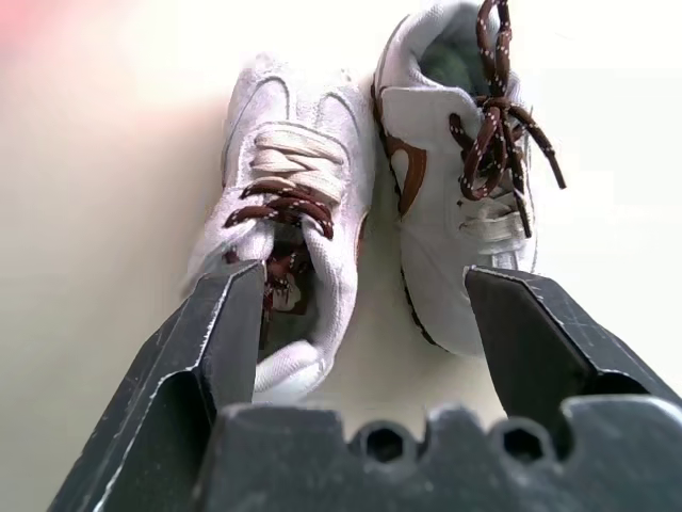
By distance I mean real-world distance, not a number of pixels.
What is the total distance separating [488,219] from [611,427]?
0.412 ft

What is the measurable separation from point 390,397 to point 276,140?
13.3 cm

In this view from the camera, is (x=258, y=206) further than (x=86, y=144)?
No

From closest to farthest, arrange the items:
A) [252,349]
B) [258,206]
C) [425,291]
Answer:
[252,349] → [258,206] → [425,291]

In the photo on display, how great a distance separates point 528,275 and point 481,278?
0.050ft

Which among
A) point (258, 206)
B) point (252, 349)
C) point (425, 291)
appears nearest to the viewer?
point (252, 349)

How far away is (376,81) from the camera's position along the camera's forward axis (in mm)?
202

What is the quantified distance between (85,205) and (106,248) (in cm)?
2.3

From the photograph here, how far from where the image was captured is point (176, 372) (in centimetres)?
6.0

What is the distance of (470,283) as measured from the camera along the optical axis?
0.343 feet

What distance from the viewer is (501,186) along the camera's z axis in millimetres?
166

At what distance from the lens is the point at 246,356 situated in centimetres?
8.6

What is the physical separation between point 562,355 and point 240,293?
5.8 centimetres

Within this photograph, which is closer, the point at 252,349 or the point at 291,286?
the point at 252,349

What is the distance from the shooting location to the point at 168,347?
65mm

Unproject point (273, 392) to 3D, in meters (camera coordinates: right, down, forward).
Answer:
(-0.022, 0.048, 0.146)

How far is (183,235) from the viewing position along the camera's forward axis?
204 millimetres

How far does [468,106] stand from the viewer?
6.18 inches

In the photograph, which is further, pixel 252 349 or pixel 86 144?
pixel 86 144

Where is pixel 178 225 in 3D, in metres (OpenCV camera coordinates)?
(-0.076, -0.014, 0.204)

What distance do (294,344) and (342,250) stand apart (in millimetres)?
38

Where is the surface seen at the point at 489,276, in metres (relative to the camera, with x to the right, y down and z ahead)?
(0.034, 0.005, 0.093)

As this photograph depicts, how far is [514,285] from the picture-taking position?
0.082 m
